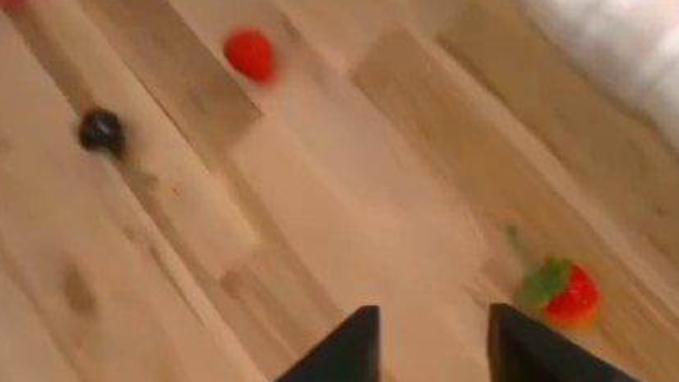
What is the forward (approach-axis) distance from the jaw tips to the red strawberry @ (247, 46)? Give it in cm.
19.3 centimetres

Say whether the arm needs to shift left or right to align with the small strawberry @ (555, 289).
Right

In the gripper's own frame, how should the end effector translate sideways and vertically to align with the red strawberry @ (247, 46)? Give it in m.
Left 0.085 metres, then up 0.052 metres

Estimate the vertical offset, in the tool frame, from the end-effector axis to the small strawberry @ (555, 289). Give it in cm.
Down 4.7 centimetres

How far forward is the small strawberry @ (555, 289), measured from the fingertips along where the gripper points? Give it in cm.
11.3 centimetres

